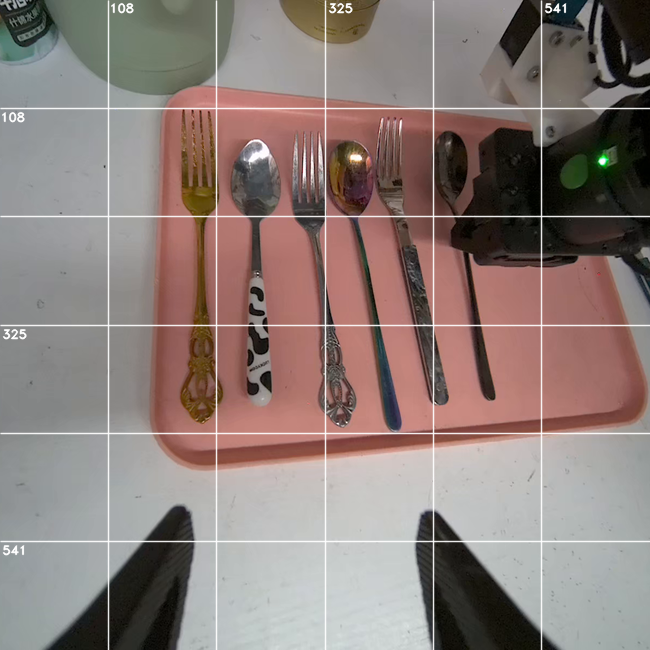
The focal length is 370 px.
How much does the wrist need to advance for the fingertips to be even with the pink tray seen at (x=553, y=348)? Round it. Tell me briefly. I'd say 0.20 m.
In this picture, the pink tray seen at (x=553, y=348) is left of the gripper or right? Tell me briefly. Right for the pink tray seen at (x=553, y=348).
